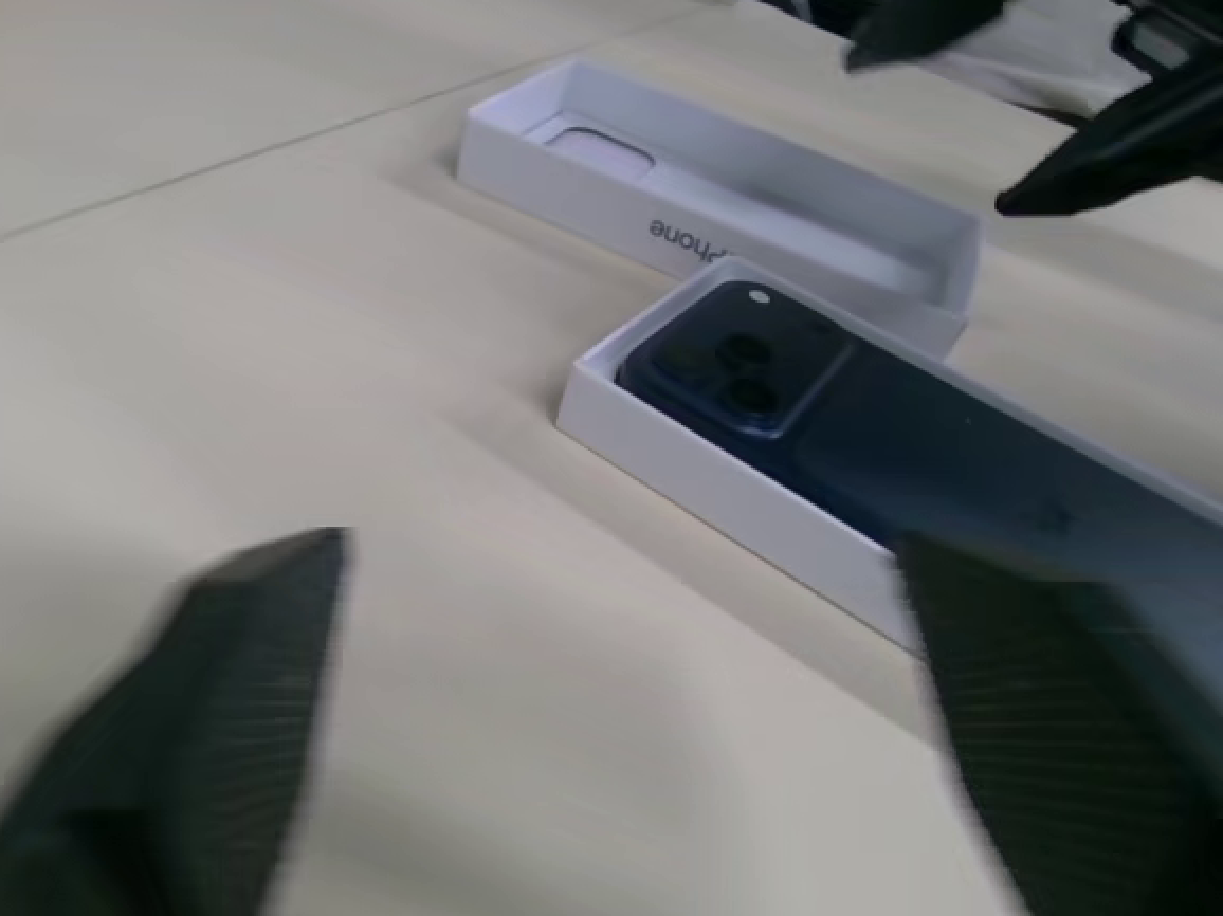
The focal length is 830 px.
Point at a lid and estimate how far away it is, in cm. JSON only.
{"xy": [716, 193], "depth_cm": 33.0}
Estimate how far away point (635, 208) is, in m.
0.28
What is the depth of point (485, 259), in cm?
26.0
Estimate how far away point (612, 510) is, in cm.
19.4
